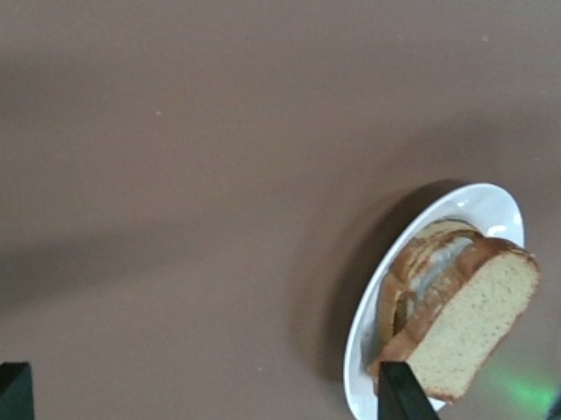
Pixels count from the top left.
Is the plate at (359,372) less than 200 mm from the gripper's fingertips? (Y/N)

N

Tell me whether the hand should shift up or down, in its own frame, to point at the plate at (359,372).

down

